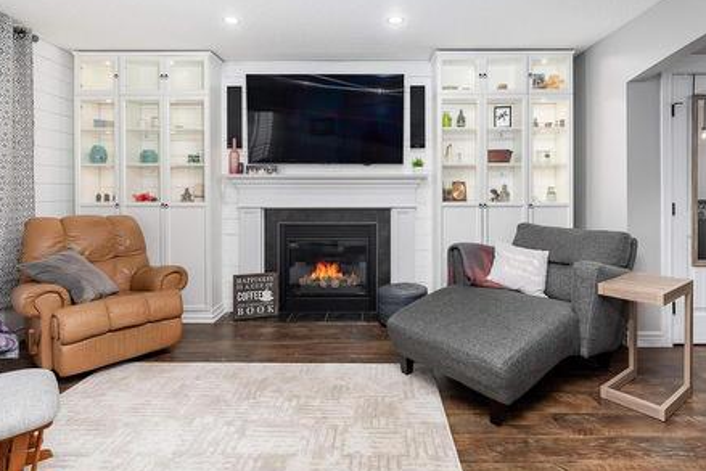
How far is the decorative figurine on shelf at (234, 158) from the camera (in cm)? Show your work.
Edge pixels: (233, 137), (234, 174)
Physical span ≈ 36.8 cm
Span in pixels = √((234 − 233)² + (174 − 137)²) = 37 px
Focal length ≈ 440 px
Depth = focal length × physical span / span in pixels = 440 × 36.8 / 37 = 437.6 cm
